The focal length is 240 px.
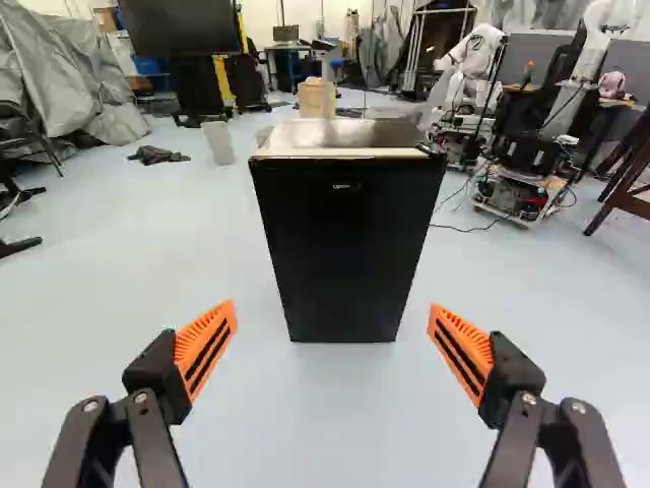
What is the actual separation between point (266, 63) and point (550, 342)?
7.941m

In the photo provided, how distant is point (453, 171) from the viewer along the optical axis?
2.525 meters

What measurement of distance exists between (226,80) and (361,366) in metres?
5.568

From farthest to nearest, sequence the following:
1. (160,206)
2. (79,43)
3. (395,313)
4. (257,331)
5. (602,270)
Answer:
(79,43)
(160,206)
(602,270)
(257,331)
(395,313)

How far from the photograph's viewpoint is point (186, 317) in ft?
3.818

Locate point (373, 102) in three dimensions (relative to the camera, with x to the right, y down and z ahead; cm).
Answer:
(83.1, -336.2, 533.0)

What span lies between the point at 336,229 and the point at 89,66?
4.112 m

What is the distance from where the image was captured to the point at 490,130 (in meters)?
2.191

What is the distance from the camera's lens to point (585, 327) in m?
1.118

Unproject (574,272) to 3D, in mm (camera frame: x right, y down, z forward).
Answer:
(1390, 107, 1389)

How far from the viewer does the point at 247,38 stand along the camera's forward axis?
5.365 m

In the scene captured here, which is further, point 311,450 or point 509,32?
point 509,32

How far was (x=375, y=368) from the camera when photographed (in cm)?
97.7

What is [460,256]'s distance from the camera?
1.497 m

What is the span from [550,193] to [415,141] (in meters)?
1.376

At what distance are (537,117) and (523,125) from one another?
0.587ft

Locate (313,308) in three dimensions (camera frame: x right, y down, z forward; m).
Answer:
(-0.083, 0.203, 0.908)

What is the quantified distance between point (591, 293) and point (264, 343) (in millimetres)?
1710

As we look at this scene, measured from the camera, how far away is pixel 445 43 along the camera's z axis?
172.95 inches

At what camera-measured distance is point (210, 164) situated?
2.714 meters

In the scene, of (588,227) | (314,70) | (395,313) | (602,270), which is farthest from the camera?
(314,70)

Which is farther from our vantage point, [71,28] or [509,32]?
[509,32]

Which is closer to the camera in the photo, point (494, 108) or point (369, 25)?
point (494, 108)
